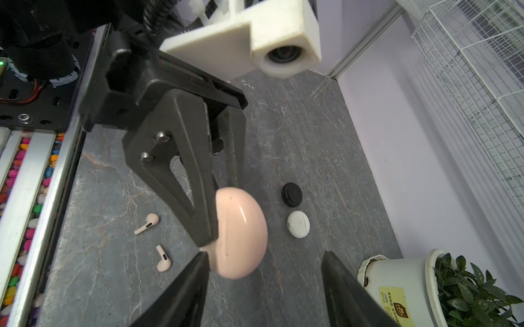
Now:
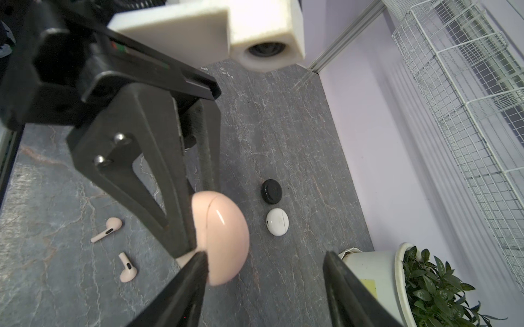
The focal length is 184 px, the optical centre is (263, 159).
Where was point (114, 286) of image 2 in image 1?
[152, 274]
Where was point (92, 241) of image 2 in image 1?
[135, 233]
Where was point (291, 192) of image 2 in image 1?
[312, 196]
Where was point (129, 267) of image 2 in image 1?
[165, 258]
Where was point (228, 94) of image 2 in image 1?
[250, 103]
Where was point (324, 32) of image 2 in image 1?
[341, 39]
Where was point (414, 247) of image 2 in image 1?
[448, 254]
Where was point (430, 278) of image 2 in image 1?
[467, 286]
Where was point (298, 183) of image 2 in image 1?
[319, 187]
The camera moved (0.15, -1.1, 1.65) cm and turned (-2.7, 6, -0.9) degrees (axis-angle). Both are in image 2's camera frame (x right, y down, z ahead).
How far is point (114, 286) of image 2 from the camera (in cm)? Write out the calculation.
Same point in image 1: (152, 274)
Lens distortion: small, but non-square pixels can throw off triangulation
Depth by eye ≈ 21.8 cm
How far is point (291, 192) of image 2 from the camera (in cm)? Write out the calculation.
Same point in image 1: (312, 196)
Lens distortion: small
Without the rotation = (312, 196) rotated by (2.7, -6, 0.9) degrees = (291, 187)
Shift in y = 187 - 192 = -5 px, too small to triangulate
Depth by eye ≈ 43.8 cm
